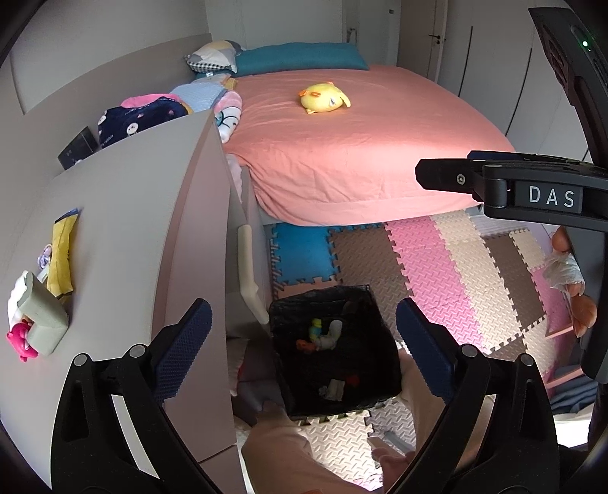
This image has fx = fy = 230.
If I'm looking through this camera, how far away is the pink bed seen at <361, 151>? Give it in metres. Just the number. 0.780
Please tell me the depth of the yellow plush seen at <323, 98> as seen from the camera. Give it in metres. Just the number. 0.853
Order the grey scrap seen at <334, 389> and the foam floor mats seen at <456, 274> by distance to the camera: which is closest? grey scrap
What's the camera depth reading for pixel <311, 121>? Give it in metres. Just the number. 0.851
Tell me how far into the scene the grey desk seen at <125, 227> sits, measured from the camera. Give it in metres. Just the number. 0.184
